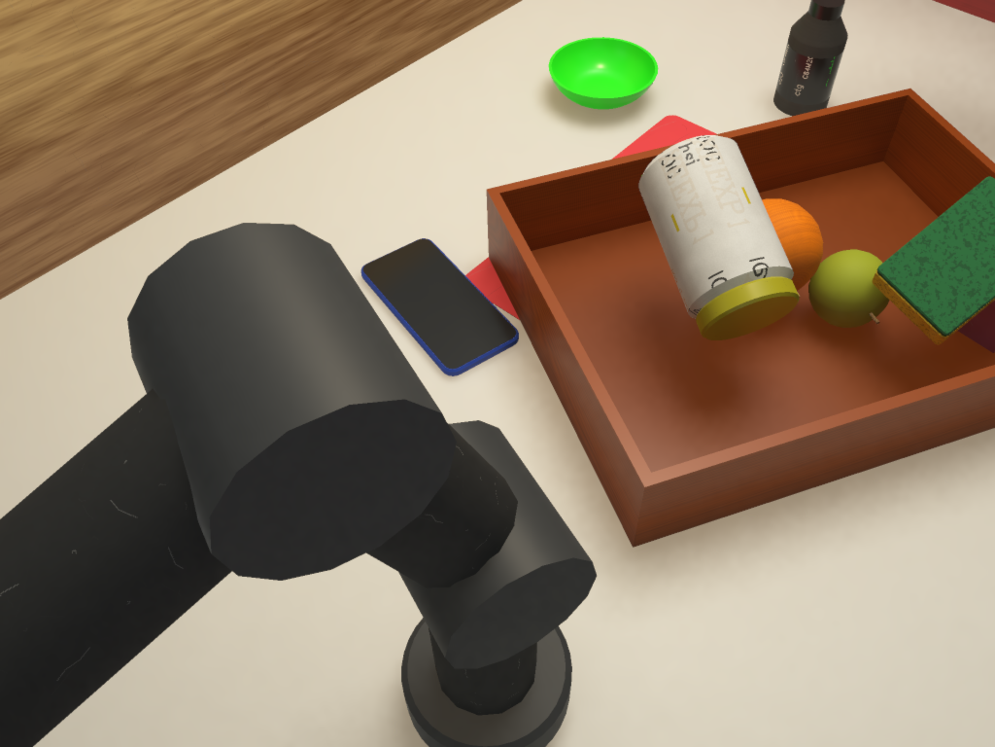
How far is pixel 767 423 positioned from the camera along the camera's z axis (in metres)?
0.67

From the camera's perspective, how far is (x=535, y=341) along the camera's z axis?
2.351 feet

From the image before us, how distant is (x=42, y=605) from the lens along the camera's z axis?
0.25 metres

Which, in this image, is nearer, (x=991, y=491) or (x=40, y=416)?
(x=991, y=491)

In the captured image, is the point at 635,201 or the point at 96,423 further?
the point at 635,201

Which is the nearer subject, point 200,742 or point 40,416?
point 200,742

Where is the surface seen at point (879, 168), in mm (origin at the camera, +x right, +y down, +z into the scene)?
(359, -192, 858)

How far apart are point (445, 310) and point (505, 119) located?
27.7cm

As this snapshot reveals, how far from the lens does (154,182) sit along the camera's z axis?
979mm

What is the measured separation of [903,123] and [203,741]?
2.474 feet

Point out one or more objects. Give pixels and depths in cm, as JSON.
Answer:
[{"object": "bottle", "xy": [811, 58], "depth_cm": 86.8}, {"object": "sponge", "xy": [945, 266], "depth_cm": 64.8}]

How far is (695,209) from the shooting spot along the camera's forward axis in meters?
0.63

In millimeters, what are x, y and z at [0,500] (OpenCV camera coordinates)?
(-352, 90, 648)

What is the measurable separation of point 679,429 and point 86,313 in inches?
19.40

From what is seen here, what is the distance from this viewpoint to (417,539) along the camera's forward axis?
32.9 centimetres

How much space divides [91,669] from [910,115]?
79.7cm

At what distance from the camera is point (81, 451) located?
0.27 metres

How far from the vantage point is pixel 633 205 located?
31.35 inches
